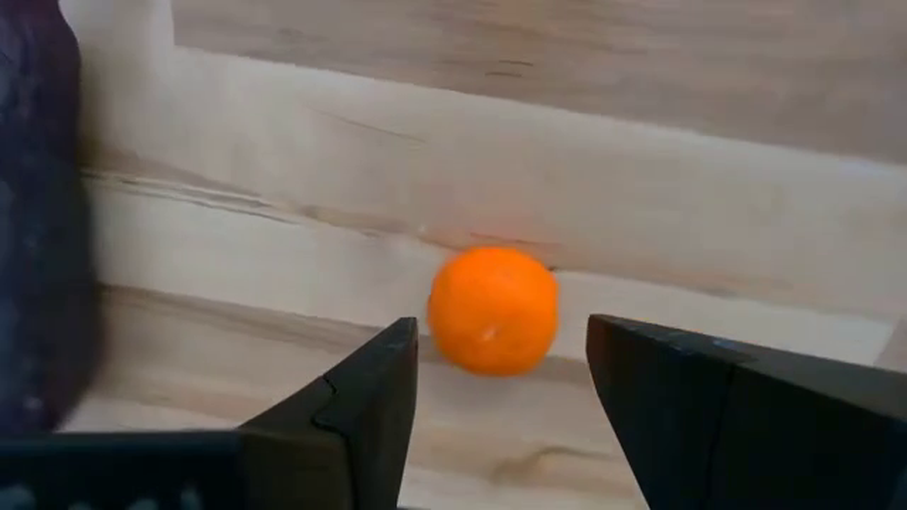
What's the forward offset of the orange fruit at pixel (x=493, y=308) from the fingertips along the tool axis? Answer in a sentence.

To be level with the orange fruit at pixel (x=493, y=308), the gripper must still advance 35 millimetres.

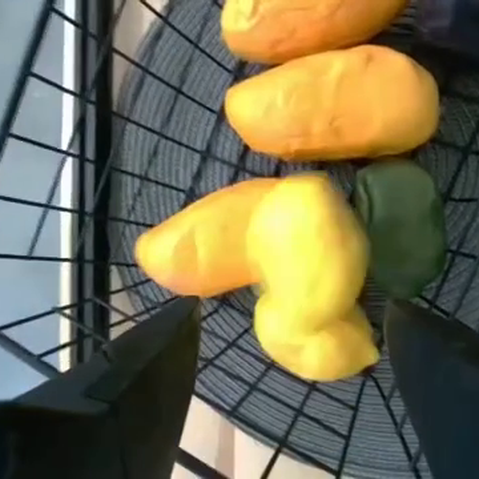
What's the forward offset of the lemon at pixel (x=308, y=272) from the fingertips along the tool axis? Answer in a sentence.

To be level with the lemon at pixel (x=308, y=272), the gripper must still advance 74 millimetres.

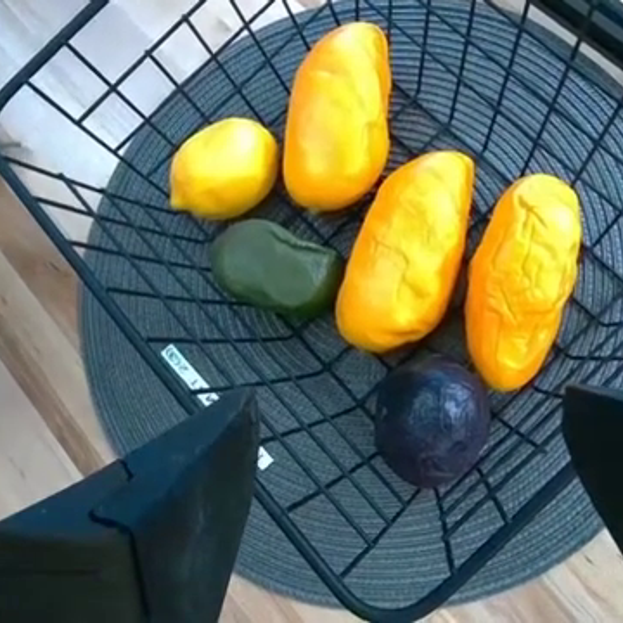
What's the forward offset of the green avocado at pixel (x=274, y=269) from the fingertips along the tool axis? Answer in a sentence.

To be level with the green avocado at pixel (x=274, y=269), the gripper must still advance 194 millimetres.

